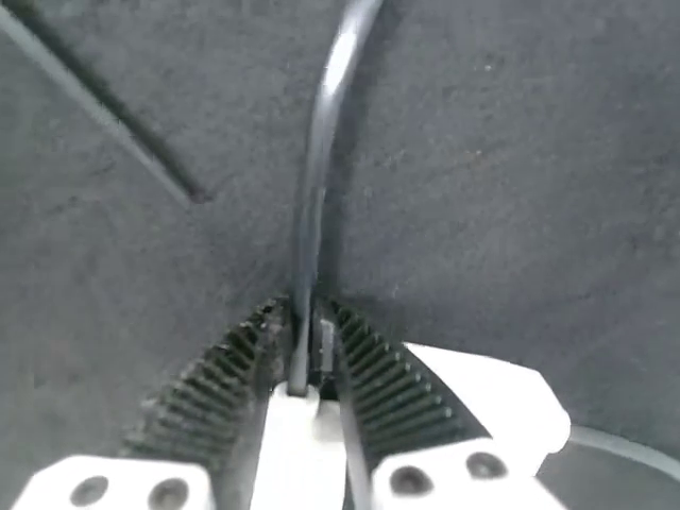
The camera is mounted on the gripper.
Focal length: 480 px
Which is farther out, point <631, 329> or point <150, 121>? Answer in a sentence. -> As for point <631, 329> and point <150, 121>, the farther away is point <631, 329>.
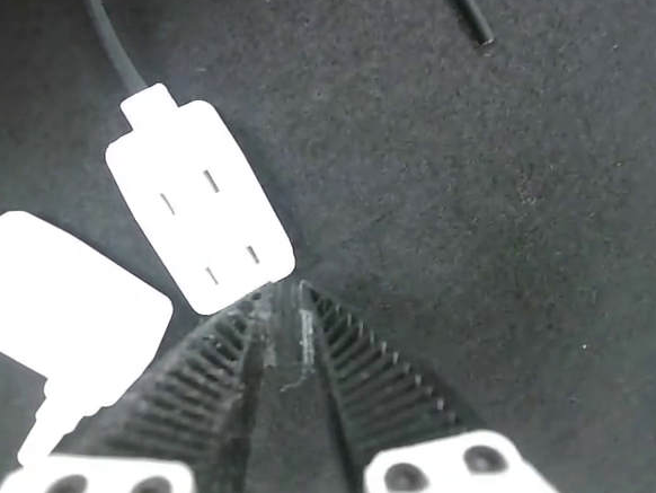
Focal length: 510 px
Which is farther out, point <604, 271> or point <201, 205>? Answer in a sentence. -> As for point <604, 271> and point <201, 205>, the farther away is point <604, 271>.
